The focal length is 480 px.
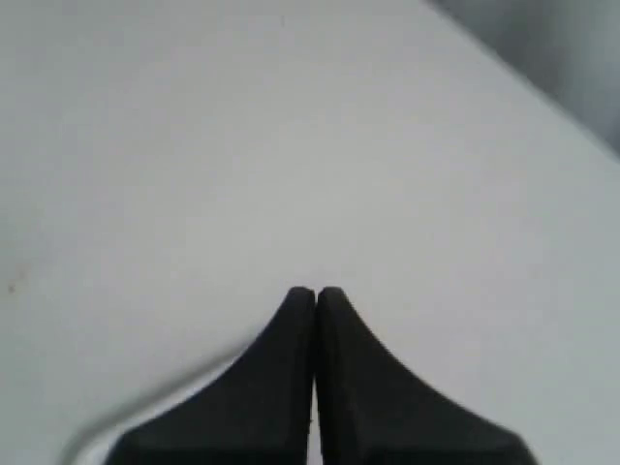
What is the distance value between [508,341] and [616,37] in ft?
1.273

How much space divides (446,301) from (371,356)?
317mm

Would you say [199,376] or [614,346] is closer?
[199,376]

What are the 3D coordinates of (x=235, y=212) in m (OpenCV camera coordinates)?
(-0.062, -0.001, 0.406)

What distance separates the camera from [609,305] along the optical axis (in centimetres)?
39.9

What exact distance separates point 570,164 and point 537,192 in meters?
0.063

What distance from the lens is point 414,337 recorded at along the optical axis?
359 mm

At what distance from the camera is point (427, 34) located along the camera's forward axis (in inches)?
23.80

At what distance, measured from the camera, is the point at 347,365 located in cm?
8.0

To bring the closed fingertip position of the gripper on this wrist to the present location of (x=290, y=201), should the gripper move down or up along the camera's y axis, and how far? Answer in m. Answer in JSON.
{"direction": "up", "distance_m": 0.045}

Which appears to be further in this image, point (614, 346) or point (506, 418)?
point (614, 346)

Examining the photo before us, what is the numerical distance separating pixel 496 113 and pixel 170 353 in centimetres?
41.6

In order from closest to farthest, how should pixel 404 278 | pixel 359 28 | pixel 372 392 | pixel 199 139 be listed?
pixel 372 392 < pixel 404 278 < pixel 199 139 < pixel 359 28

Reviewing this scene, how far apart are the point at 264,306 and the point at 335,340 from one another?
0.276 metres

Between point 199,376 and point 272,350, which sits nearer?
point 272,350

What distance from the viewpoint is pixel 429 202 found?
43.9 centimetres

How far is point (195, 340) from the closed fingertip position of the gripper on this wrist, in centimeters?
23.8

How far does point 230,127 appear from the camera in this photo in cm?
46.6

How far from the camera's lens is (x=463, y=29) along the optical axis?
2.232ft

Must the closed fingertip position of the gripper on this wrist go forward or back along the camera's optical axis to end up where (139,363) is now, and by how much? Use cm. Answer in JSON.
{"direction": "forward", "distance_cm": 20.2}

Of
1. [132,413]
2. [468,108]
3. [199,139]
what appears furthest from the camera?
[468,108]

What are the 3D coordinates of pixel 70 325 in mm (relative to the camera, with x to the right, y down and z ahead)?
(-164, 76, 331)

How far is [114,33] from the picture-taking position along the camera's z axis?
1.731 feet

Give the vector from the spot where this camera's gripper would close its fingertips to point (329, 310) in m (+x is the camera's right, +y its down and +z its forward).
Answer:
(0.003, -0.013, -0.018)

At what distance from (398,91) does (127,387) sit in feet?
1.296

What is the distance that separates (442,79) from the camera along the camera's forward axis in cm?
55.2

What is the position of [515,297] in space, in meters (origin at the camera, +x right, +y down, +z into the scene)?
(0.168, 0.068, 0.391)
